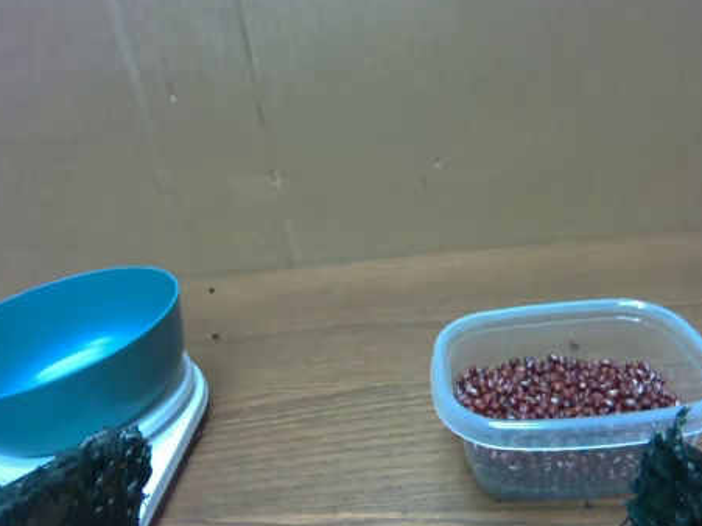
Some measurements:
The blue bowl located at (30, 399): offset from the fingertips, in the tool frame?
left: 20.6 centimetres, down: 10.9 centimetres, forward: 15.2 centimetres
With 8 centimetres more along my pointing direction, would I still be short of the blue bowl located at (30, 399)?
yep
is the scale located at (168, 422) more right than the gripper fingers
nope
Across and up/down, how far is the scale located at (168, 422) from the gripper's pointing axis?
left: 16.3 centimetres, down: 17.2 centimetres
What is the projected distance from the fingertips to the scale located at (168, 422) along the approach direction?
20.6 centimetres
